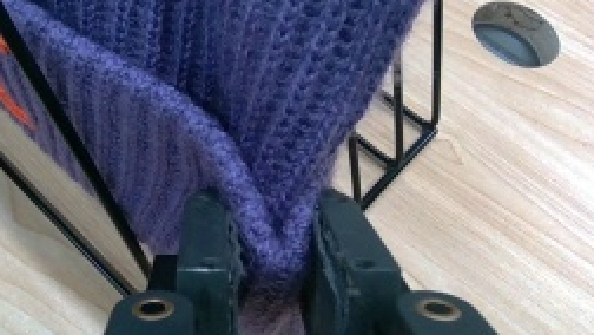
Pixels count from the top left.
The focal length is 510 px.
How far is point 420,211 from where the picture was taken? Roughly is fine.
About 24 cm.

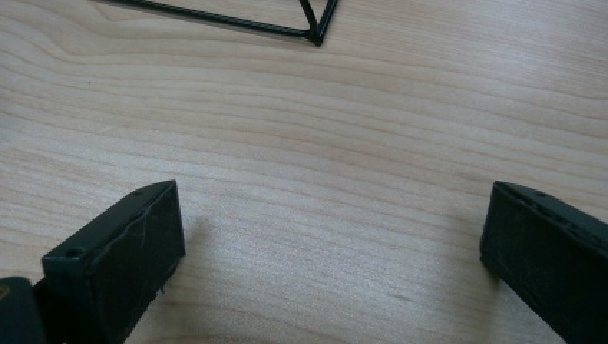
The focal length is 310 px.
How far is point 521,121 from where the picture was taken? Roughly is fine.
About 12 cm.

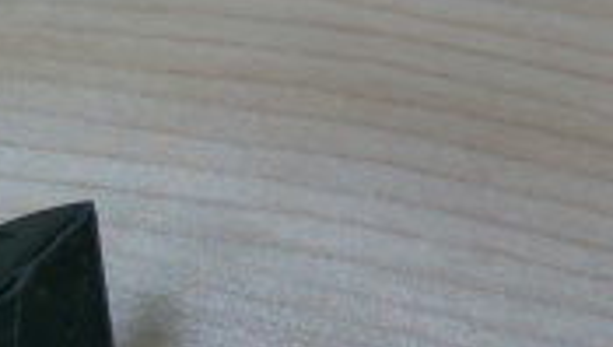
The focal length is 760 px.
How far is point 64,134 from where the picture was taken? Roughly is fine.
About 12 cm.

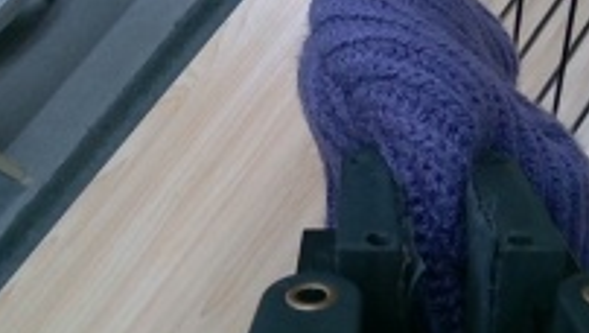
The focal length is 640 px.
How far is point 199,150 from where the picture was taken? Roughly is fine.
About 53 cm.

